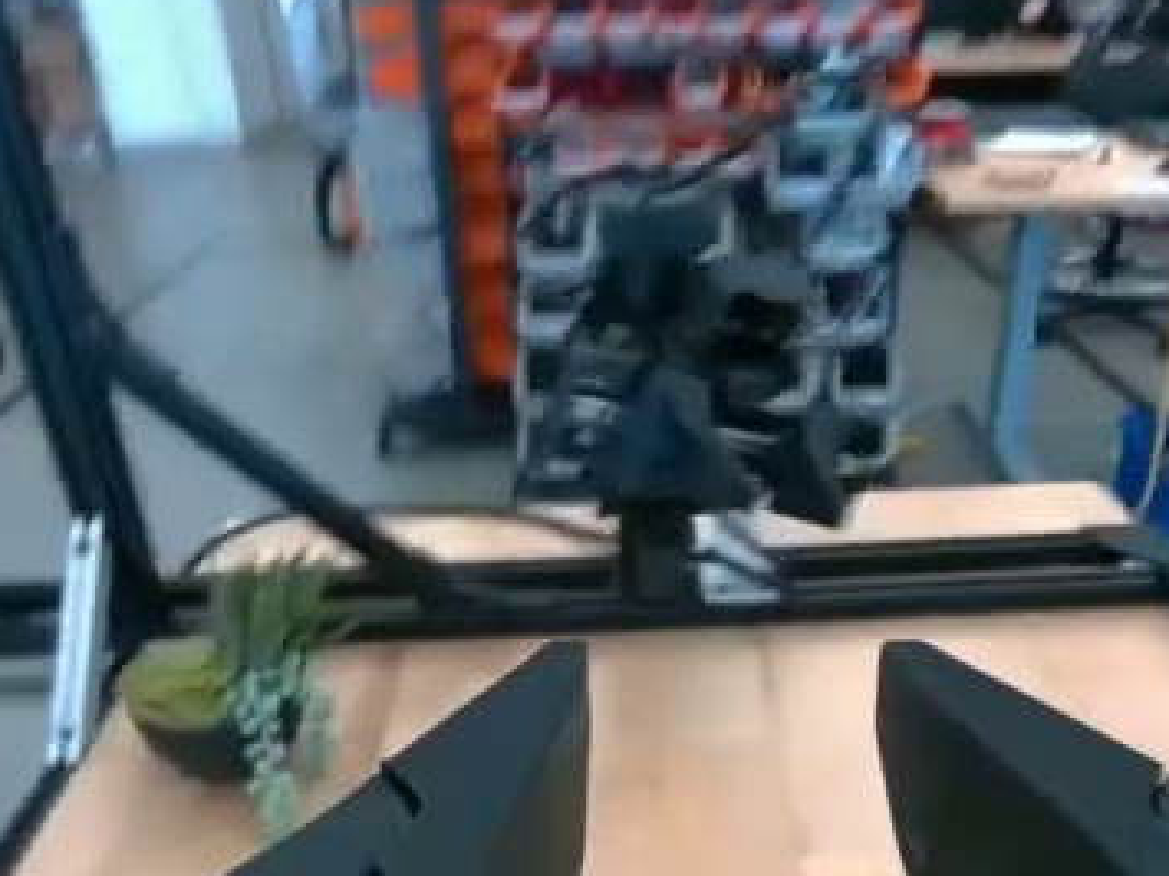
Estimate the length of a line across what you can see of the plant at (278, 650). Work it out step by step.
Actual size ~ 12.3 cm
Opposite edges: (264, 566), (300, 781)
Apparent size = sqrt((300 - 264)**2 + (781 - 566)**2) = 218 px
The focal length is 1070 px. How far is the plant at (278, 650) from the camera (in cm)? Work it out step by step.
Depth = focal length * actual size / apparent size = 1070 * 12.3 / 218 = 60.4 cm
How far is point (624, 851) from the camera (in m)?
0.557
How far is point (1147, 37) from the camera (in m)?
3.212
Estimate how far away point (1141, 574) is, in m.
0.736
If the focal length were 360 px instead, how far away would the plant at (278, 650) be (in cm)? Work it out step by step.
Depth = focal length * actual size / apparent size = 360 * 12.3 / 218 = 20.3 cm
